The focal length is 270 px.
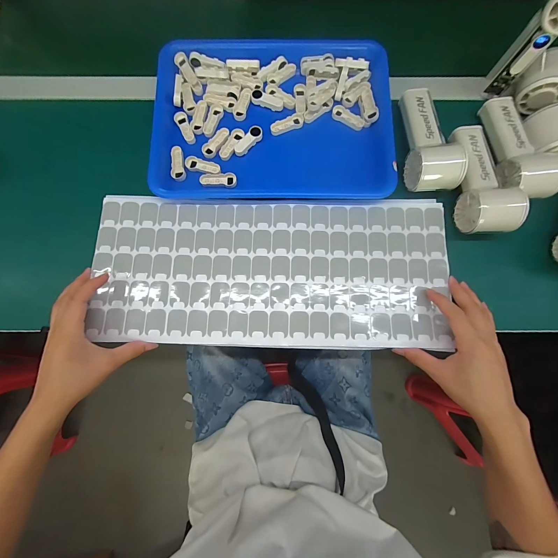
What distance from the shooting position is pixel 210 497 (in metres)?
0.41

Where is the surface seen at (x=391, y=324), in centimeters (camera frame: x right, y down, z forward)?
(14.5, 5.9, 34.2)

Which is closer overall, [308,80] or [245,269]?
[245,269]

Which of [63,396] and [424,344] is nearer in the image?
[63,396]

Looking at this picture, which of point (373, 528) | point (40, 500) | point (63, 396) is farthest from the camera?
point (40, 500)

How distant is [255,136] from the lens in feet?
1.26

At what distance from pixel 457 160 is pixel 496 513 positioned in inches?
16.22

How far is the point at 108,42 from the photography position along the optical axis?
2.402 feet

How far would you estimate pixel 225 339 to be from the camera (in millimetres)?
339

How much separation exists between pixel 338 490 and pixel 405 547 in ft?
0.39

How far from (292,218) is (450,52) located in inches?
22.66

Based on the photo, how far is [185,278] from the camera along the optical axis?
0.36 metres

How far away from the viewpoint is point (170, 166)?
37.9 centimetres

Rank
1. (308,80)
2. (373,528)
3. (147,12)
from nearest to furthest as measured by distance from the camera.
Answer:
1. (373,528)
2. (308,80)
3. (147,12)

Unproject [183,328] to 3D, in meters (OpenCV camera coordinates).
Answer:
(-0.124, 0.064, 0.342)

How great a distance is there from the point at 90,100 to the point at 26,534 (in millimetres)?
1252

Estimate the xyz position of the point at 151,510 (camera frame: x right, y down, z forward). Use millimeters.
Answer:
(-463, 845, 967)

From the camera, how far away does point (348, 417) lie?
1.521 ft

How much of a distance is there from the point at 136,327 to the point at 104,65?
2.782 ft

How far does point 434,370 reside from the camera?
0.32m

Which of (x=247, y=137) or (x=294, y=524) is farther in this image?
(x=247, y=137)

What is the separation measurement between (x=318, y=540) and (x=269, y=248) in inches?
13.55

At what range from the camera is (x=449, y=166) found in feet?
1.08
